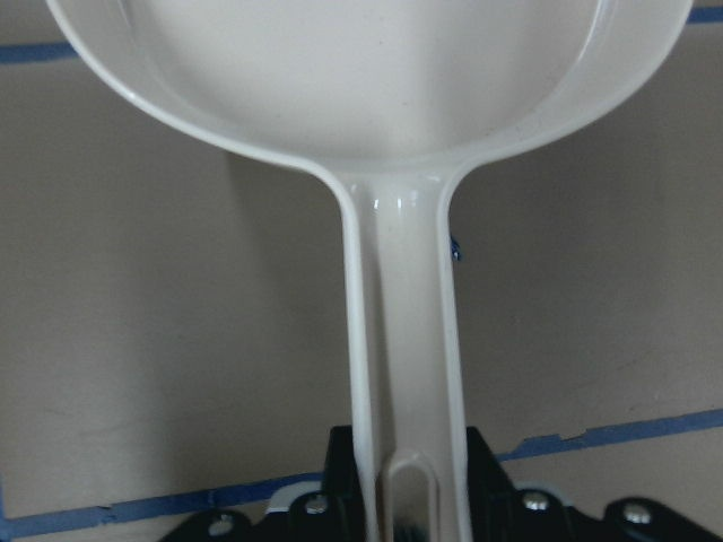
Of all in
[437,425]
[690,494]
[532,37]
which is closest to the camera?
[437,425]

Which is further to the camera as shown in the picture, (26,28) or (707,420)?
(707,420)

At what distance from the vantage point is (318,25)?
212mm

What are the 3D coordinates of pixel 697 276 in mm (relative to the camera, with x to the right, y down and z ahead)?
(194, 2, 304)

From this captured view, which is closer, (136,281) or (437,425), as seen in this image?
(437,425)

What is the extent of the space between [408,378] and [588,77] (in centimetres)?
13.1

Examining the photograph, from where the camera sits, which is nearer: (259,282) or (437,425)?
(437,425)

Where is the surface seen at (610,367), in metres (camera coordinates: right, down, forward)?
(0.139, 0.053, 0.296)

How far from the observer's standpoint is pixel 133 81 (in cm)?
17.5

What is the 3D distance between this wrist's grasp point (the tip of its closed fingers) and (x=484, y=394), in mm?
138

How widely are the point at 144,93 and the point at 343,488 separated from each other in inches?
5.48

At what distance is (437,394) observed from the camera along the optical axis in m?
0.14

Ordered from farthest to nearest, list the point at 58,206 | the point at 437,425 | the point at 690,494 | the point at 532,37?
1. the point at 690,494
2. the point at 58,206
3. the point at 532,37
4. the point at 437,425

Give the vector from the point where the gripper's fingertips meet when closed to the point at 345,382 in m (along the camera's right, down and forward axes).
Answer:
(-0.023, 0.001, 0.120)

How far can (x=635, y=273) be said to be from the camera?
30.1 cm

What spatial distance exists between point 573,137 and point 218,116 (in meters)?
0.20

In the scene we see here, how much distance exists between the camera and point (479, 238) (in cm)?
29.2

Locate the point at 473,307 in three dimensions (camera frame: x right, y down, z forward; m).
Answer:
(0.060, 0.019, 0.289)

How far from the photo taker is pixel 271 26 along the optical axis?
0.21 meters

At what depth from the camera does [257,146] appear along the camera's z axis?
6.71 inches

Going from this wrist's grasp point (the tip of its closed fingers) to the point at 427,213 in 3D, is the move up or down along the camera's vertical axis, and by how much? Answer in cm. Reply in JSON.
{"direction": "up", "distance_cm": 7.4}

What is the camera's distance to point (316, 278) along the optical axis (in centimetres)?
28.1

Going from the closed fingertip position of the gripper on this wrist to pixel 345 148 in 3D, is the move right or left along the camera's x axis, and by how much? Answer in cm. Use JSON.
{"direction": "left", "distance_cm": 2.0}

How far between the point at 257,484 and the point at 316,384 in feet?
0.20

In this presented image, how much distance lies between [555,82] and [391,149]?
6.9cm

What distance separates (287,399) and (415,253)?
0.16 meters

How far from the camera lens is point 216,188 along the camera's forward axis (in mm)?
279
